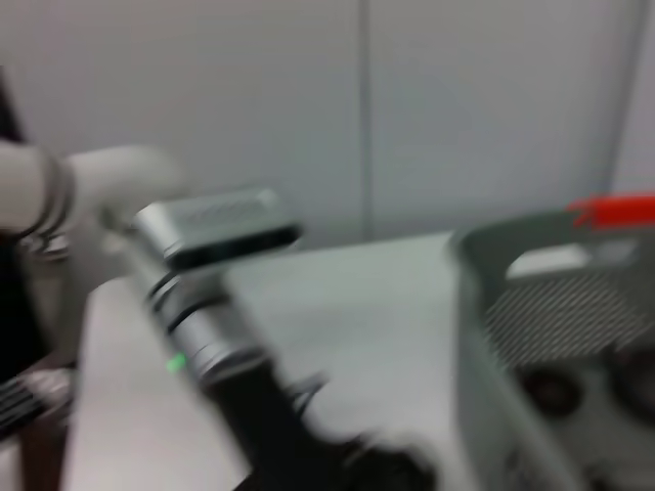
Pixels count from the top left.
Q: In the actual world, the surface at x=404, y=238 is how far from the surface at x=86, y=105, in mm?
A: 397mm
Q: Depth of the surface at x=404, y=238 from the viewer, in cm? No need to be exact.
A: 78cm
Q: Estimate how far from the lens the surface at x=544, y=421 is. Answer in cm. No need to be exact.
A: 53cm
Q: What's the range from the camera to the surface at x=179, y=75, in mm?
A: 680mm
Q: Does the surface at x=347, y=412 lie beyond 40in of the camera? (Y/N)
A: N
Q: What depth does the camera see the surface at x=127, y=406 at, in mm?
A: 570mm
